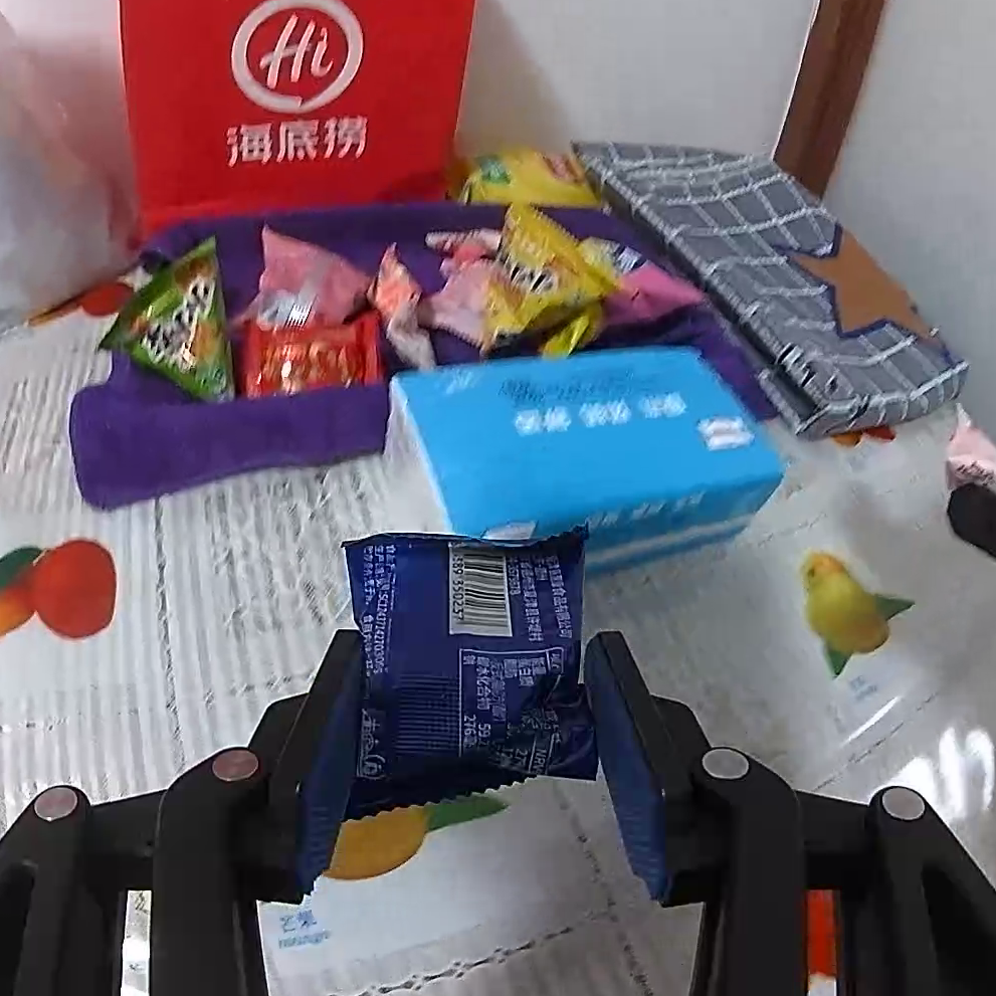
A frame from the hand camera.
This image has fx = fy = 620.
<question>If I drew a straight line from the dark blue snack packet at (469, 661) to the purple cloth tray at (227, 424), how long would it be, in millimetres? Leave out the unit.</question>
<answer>184</answer>
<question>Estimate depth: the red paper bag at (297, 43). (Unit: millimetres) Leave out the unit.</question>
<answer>301</answer>
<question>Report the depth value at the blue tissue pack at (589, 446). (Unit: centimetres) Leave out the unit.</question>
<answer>23.1</answer>
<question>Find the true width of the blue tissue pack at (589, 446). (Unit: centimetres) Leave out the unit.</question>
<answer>9.2</answer>
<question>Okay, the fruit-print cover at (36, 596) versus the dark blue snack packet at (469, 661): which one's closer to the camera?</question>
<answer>dark blue snack packet</answer>
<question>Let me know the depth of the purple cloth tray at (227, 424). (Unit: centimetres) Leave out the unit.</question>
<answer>24.6</answer>
